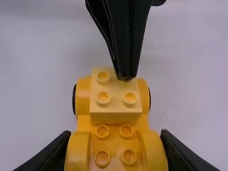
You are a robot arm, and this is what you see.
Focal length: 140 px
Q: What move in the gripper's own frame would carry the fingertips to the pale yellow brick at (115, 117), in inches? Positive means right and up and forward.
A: (+0.0, +0.6, +0.1)
